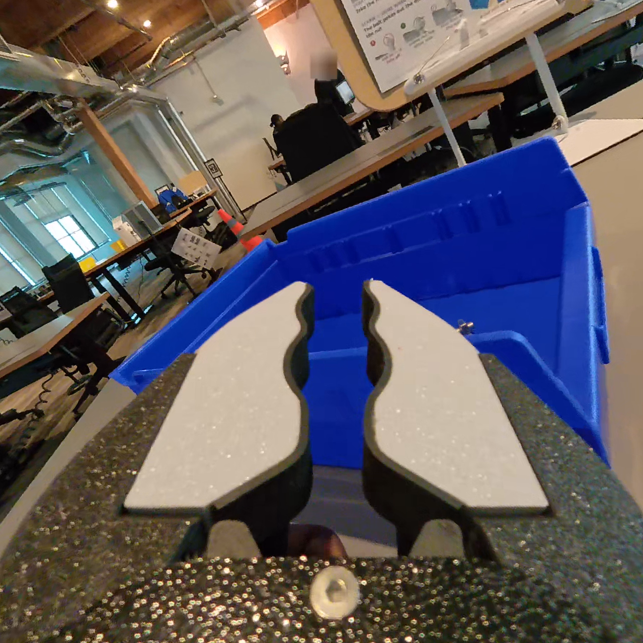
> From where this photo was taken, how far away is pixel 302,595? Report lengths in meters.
About 0.050 m.
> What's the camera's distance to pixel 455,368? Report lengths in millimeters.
90 mm or so.
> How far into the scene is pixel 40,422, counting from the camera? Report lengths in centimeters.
About 350.1 cm.
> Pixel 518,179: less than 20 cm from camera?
No
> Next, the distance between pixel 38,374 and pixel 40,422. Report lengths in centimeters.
About 171.7 cm, straight-line.
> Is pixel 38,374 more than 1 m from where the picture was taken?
Yes
